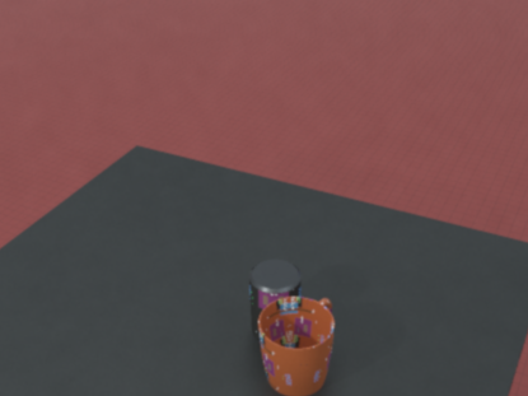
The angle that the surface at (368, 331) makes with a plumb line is 90°.
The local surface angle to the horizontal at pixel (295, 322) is 86°.
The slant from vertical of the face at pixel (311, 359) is 3°.
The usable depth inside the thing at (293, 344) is 10 cm.
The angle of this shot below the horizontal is 34°.
